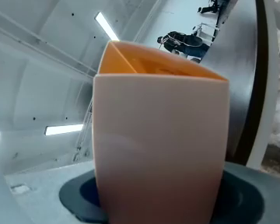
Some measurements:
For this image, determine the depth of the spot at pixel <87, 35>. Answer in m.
3.01
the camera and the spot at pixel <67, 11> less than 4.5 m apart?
yes
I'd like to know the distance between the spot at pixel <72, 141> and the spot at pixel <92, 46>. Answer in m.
3.23
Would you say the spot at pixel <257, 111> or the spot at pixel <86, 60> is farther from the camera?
spot at pixel <86, 60>
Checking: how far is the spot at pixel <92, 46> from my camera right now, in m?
3.39
